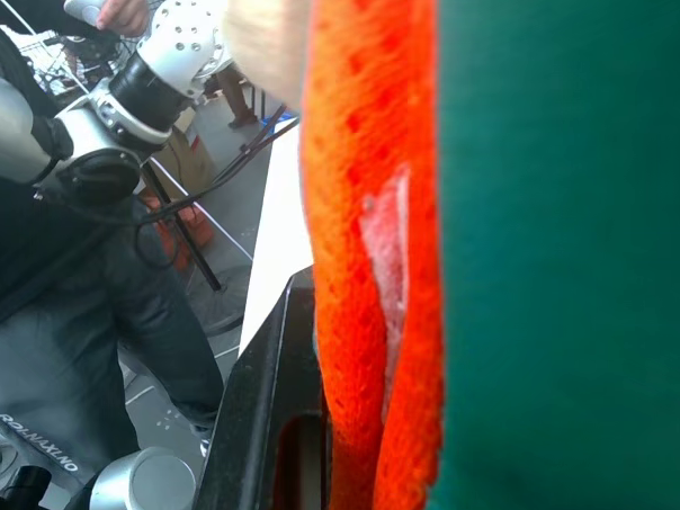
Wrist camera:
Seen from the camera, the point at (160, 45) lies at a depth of 11.8 in.
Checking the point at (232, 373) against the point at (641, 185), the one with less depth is the point at (641, 185).
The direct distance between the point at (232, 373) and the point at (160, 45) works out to 11.8 in.
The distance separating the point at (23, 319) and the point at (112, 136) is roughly 15.0 in.
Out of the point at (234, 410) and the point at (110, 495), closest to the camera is the point at (234, 410).
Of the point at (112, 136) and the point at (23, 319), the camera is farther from the point at (23, 319).
